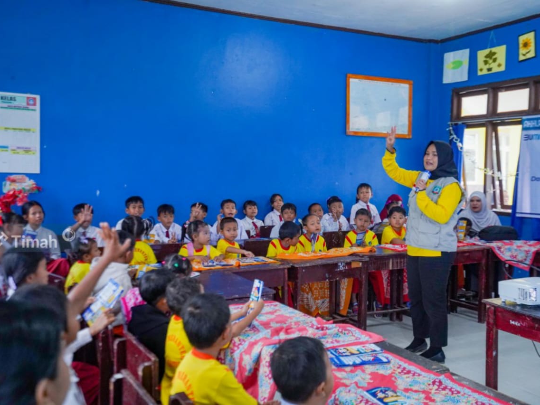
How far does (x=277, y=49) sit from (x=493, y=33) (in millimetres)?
2771

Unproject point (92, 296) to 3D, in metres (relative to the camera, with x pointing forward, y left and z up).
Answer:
(2.53, 0.90, -0.48)

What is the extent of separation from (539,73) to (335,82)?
242 centimetres

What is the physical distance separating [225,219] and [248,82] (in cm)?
233

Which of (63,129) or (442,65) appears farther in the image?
(442,65)

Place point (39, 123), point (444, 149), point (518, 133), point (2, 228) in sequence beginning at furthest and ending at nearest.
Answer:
point (518, 133) → point (39, 123) → point (2, 228) → point (444, 149)

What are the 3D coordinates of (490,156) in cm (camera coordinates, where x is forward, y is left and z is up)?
(642, -287, 59)

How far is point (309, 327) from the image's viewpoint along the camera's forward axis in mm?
2047

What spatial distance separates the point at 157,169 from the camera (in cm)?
561

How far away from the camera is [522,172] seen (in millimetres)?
5926

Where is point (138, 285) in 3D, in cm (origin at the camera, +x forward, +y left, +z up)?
(239, 63, -40)

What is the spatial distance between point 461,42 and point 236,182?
3.66 meters

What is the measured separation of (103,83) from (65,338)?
4.50 m

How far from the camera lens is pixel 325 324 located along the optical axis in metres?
2.08

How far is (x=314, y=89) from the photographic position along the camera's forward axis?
21.2 feet

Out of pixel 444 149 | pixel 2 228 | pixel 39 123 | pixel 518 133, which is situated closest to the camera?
pixel 444 149

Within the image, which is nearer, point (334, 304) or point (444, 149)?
point (444, 149)

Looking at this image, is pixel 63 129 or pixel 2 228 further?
pixel 63 129

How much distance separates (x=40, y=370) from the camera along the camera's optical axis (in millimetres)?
838

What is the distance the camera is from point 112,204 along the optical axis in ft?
17.6

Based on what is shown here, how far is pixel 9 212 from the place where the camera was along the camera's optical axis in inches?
170

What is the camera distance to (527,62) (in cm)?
586

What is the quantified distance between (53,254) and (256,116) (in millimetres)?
3031
